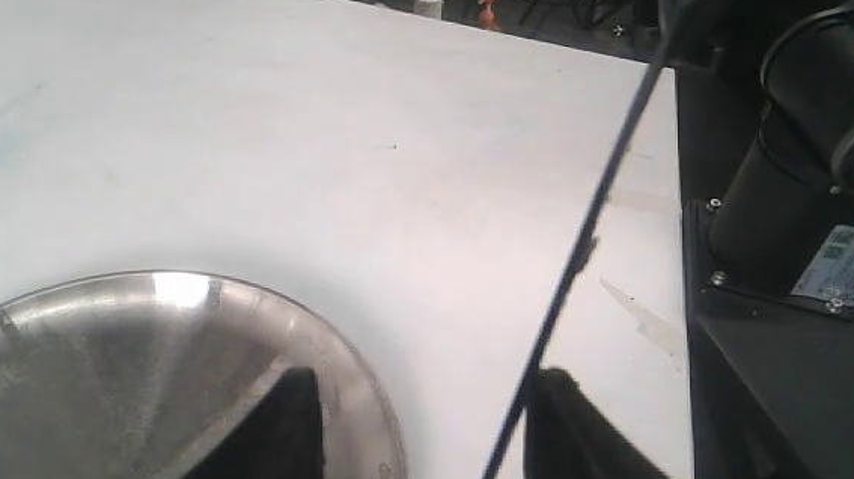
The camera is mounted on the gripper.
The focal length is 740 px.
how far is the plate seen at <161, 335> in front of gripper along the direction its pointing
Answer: 25.6 centimeters
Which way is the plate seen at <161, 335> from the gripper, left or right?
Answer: left
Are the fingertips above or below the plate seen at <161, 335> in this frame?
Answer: below
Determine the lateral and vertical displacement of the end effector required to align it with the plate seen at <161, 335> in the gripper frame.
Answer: left: 13.9 centimeters and down: 12.6 centimeters
